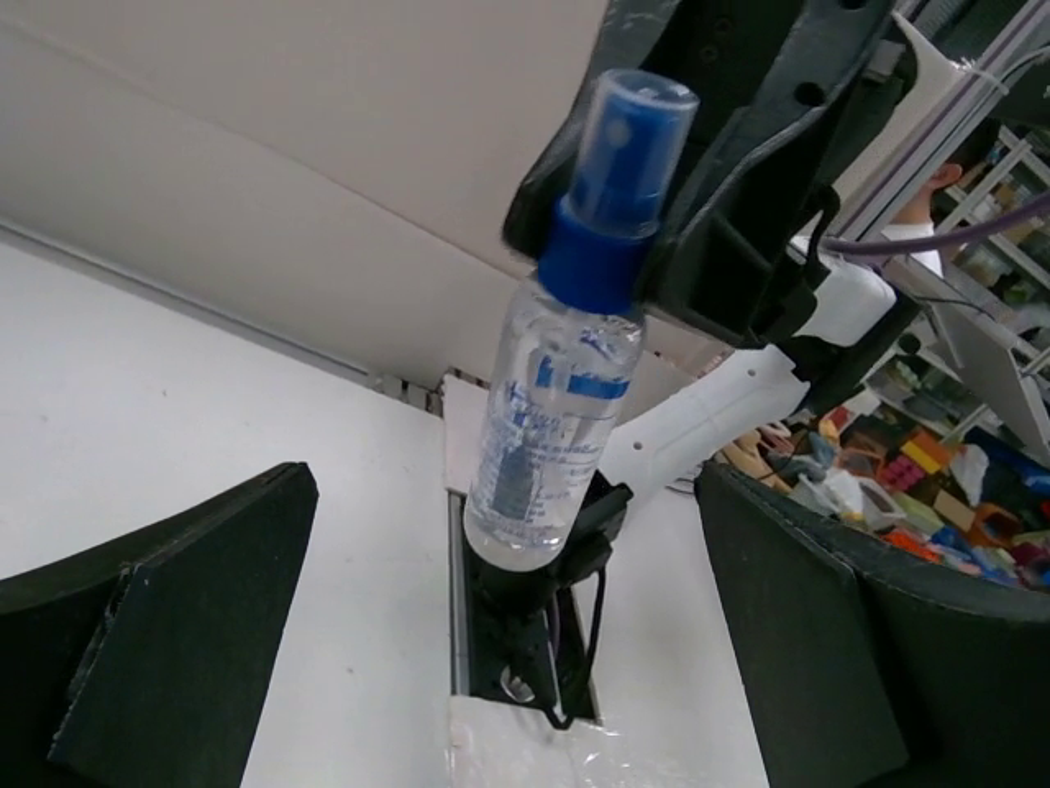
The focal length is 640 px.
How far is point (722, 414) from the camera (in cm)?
48.5
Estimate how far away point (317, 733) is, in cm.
37.5
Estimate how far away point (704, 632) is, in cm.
65.6
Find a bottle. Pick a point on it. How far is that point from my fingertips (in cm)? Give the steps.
Where the fingertips would meet: pixel (504, 473), depth ≈ 14.9 cm
Bottle: pixel (575, 329), depth ≈ 12.9 cm
Ahead = object depth - fingertip depth = 12.9 - 14.9 = -2.0 cm
Right of the fingertips ≈ 1.5 cm
Down from the fingertips ≈ -3.1 cm
Distance = sqrt(ahead^2 + right^2 + down^2) = sqrt((-2.0)^2 + 1.5^2 + (-3.1)^2) = 4.0 cm
